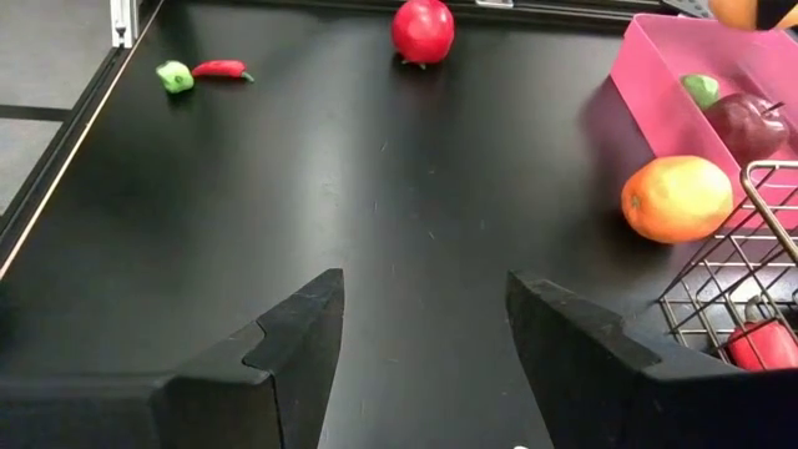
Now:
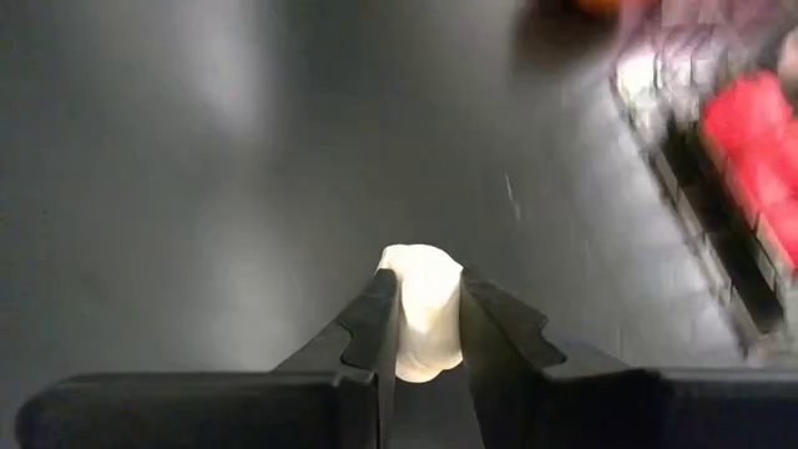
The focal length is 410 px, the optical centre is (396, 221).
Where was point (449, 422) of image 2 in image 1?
out of view
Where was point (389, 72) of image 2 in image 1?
[499, 271]
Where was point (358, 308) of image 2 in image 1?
on the gripper
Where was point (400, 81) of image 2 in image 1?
[506, 278]
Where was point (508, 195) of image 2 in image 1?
hidden
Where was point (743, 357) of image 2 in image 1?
out of view
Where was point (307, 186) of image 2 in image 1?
[439, 346]
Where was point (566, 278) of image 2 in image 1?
out of view
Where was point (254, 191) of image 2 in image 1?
[407, 344]
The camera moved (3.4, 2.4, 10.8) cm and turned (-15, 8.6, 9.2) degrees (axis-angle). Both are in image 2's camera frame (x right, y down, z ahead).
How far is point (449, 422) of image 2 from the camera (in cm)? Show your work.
In image 1: out of view, so can't triangulate
Estimated depth ≈ 15.6 cm
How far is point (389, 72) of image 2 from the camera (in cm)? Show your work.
In image 1: (499, 271)
Lens distortion: small
With the camera's turn undone = (499, 271) rotated by (15, -8.6, -9.2) degrees = (434, 151)
Parallax in y = 151 − 72 = 79 px
Pixels from centre = 151 − 221 = -70 px
Depth = (focal length × move down − pixels from centre × move ahead) ÷ parallax = (410 × 2.4 − (-70) × 10.8) ÷ 79 = (984 − (-756)) ÷ 79 = 1740 ÷ 79 = 22.0 cm
